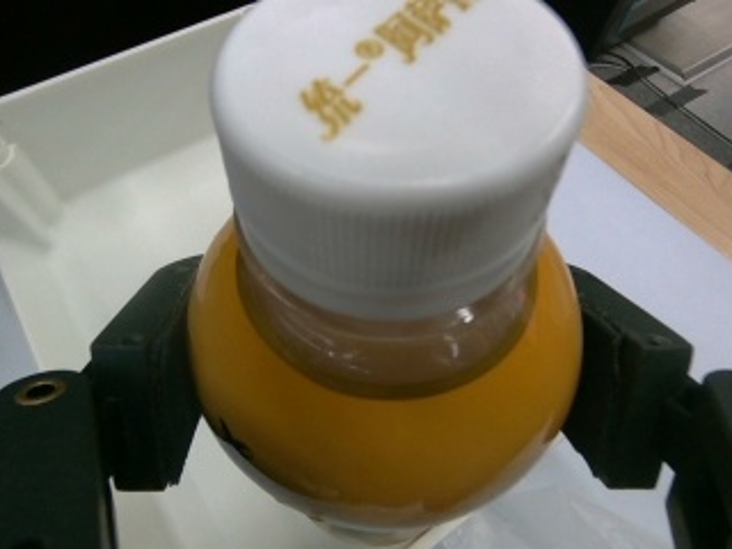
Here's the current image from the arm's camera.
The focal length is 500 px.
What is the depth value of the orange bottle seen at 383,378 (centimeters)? Approx. 6.6 cm
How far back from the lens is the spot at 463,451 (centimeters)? Approx. 7.0 cm
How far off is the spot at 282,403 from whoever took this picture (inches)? Approx. 2.8 in
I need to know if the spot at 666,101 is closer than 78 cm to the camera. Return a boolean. False
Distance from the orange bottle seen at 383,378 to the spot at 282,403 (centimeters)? Approx. 1.6 cm
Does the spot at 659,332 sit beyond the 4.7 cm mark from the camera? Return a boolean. True
